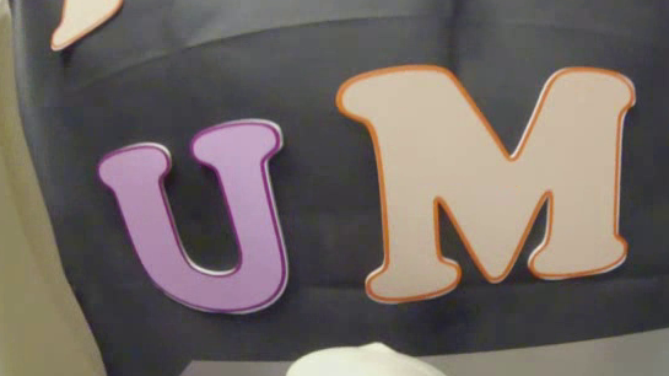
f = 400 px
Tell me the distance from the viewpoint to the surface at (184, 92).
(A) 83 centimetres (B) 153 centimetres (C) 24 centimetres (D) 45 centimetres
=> D
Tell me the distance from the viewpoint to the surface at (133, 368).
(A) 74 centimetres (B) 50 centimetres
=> B
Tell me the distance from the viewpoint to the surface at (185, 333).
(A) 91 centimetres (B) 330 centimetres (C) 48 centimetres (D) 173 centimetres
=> C
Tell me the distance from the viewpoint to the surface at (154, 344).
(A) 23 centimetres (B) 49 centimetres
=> B
